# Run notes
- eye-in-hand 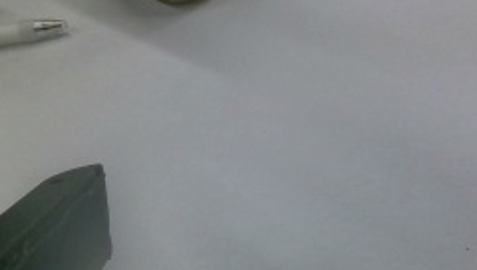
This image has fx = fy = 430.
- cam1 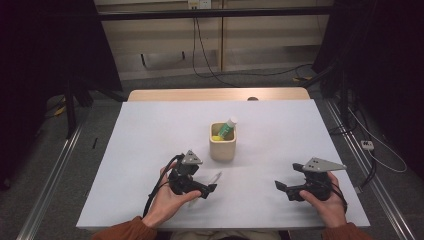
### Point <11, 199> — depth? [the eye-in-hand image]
166mm

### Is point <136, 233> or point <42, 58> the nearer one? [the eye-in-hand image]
point <136, 233>

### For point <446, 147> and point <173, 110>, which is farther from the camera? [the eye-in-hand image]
point <173, 110>

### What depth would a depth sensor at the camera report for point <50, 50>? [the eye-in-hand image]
230mm

